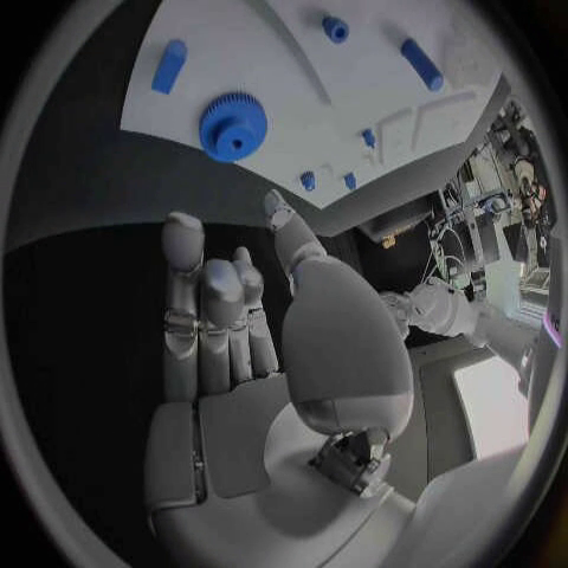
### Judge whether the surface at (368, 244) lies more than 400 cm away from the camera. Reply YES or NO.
NO

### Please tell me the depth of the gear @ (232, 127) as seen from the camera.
about 9.6 cm

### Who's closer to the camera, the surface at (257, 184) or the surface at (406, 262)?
the surface at (257, 184)

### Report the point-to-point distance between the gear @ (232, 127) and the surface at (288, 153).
about 9.3 cm

